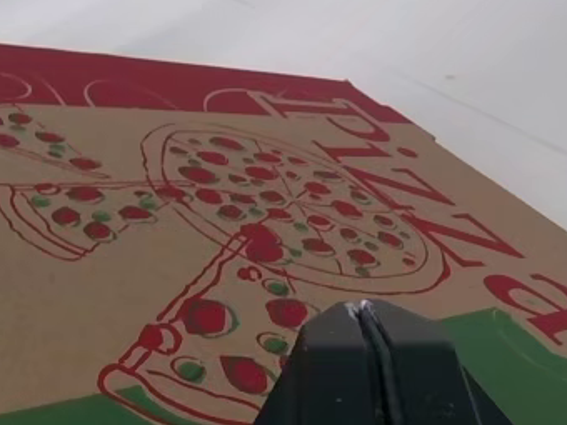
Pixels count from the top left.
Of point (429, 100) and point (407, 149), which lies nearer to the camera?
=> point (407, 149)
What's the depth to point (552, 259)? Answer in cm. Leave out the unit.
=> 21.1
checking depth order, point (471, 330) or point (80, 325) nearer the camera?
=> point (80, 325)
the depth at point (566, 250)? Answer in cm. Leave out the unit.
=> 22.2
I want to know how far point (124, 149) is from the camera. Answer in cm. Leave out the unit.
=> 20.0
